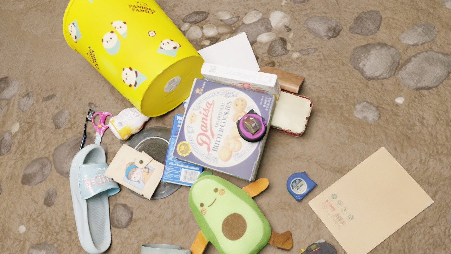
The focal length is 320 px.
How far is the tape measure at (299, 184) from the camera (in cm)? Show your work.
Endpoints: (290, 193), (308, 176)
Real size ≈ 5.5 cm
Size in pixels = sqrt((308 - 290)^2 + (193 - 176)^2) = 25 px
Depth = focal length * real size / size in pixels = 320 * 5.5 / 25 = 70.4 cm
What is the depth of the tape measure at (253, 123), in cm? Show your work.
Endpoints: (243, 116), (262, 138)
Real size ≈ 5.8 cm
Size in pixels = sqrt((262 - 243)^2 + (138 - 116)^2) = 29 px
Depth = focal length * real size / size in pixels = 320 * 5.8 / 29 = 64.0 cm
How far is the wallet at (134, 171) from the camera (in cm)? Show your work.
Endpoints: (113, 157), (159, 182)
Real size ≈ 11.7 cm
Size in pixels = sqrt((159 - 113)^2 + (182 - 157)^2) = 52 px
Depth = focal length * real size / size in pixels = 320 * 11.7 / 52 = 72.0 cm
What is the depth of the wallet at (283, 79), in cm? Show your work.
Endpoints: (259, 70), (302, 84)
Real size ≈ 10.3 cm
Size in pixels = sqrt((302 - 259)^2 + (84 - 70)^2) = 45 px
Depth = focal length * real size / size in pixels = 320 * 10.3 / 45 = 73.2 cm
